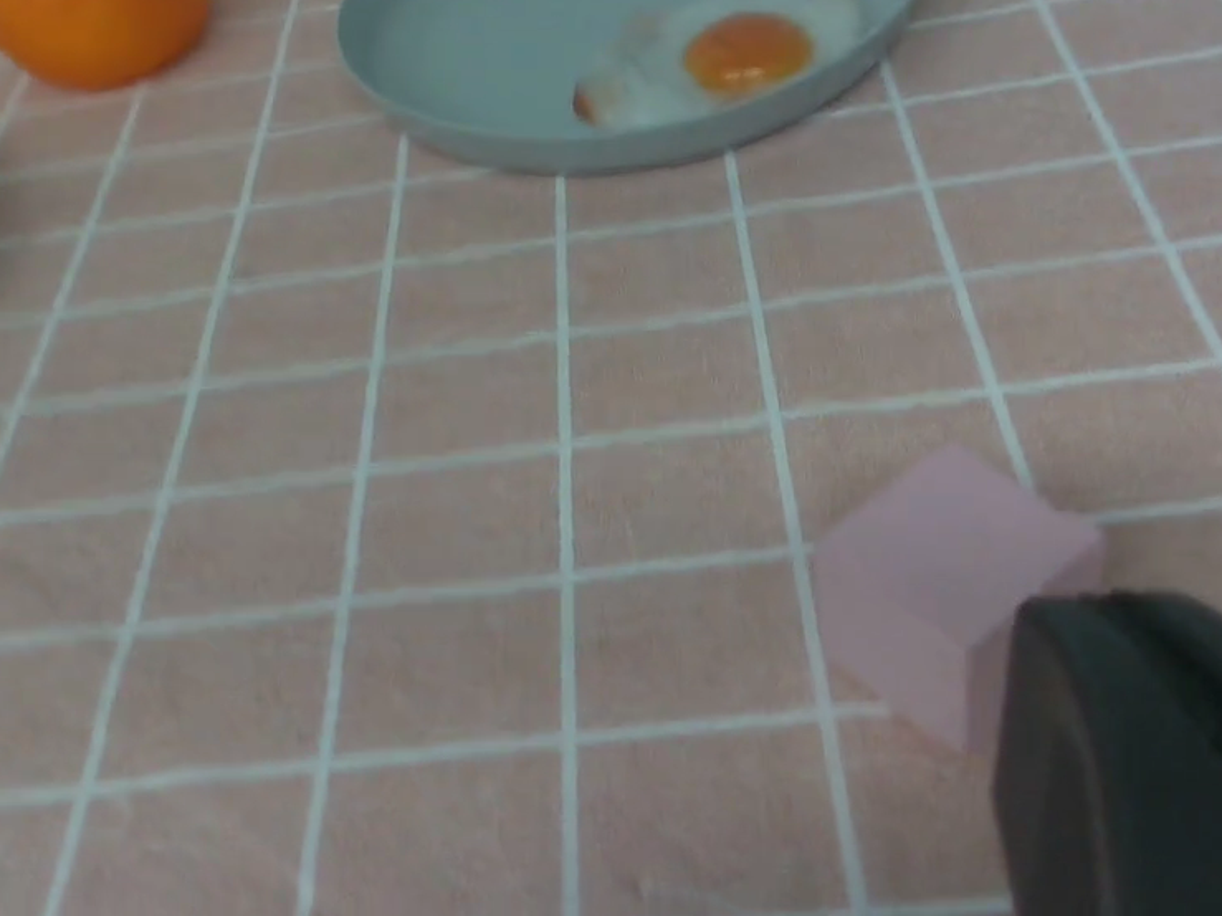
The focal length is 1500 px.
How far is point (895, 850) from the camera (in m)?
0.254
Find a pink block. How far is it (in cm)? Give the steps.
Location: (958, 546)
Edge pixels: (875, 690), (1013, 482)
Size in pixels = sqrt((1013 - 875)^2 + (690 - 482)^2) = 250 px
True size ≈ 4.4 cm
Distance = focal length * true size / size in pixels = 1500 * 4.4 / 250 = 26.4 cm
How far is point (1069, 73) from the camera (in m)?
0.414
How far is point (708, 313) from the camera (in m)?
0.367
